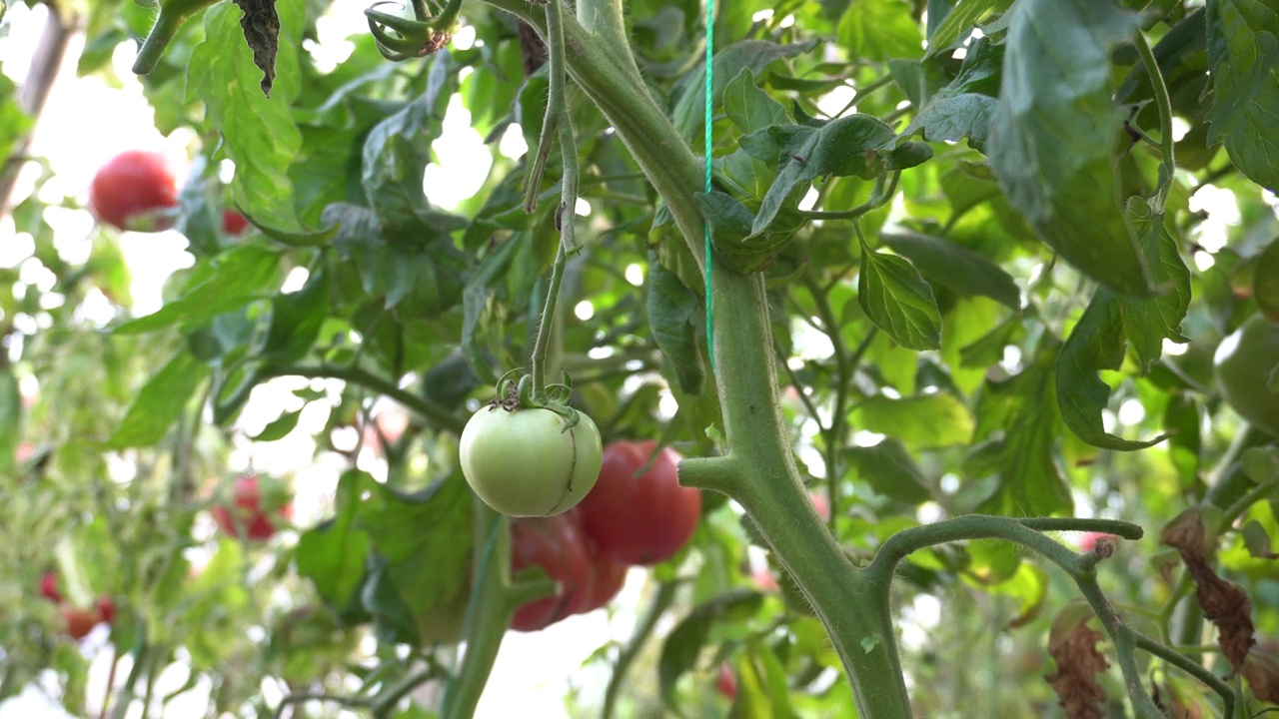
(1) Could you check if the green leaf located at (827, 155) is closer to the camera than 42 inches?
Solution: Yes
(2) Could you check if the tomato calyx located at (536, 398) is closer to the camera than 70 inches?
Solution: Yes
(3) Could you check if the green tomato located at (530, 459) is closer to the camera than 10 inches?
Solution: No
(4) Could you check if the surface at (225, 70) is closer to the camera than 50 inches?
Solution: Yes
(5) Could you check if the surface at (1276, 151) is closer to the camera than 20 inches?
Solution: No
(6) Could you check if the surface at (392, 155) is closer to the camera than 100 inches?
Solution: Yes
